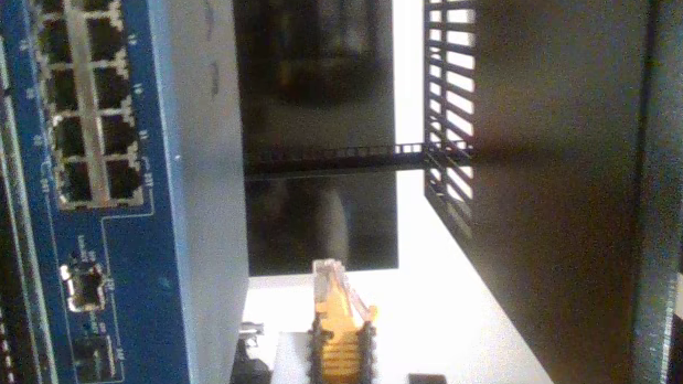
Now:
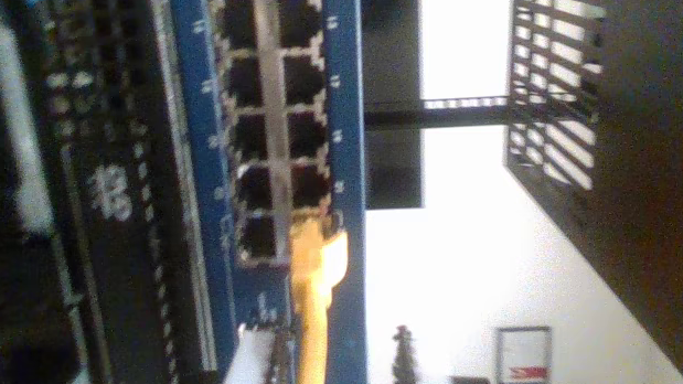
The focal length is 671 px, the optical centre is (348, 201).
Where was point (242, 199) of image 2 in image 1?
[58, 147]
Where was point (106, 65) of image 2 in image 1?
out of view
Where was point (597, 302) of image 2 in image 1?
hidden
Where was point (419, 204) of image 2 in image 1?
[396, 264]
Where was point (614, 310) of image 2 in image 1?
hidden
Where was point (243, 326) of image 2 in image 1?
[65, 267]
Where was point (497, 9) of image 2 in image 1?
hidden
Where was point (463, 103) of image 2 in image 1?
[405, 147]
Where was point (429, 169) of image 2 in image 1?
[404, 227]
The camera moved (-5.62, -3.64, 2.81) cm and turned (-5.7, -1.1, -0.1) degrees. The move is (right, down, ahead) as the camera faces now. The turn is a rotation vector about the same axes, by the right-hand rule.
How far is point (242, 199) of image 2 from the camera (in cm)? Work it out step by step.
Same point in image 1: (58, 147)
Lens distortion: small
Without the rotation = (58, 147) rotated by (5.7, 1.1, 0.1) degrees = (70, 79)
Shift in x = 70 − 242 = -172 px
Pixels from centre = 70 − 348 = -278 px
Depth = (focal length × move right − pixels from centre × move ahead) ÷ shift = (671 × (-5.62) − (-278) × 2.81) ÷ (-172) = (-3771.02 − (-781.18)) ÷ (-172) = -2989.84 ÷ (-172) = 17.4 cm
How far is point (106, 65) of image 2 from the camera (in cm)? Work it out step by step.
Same point in image 1: out of view, so can't triangulate
Depth by eye ≈ 15.1 cm
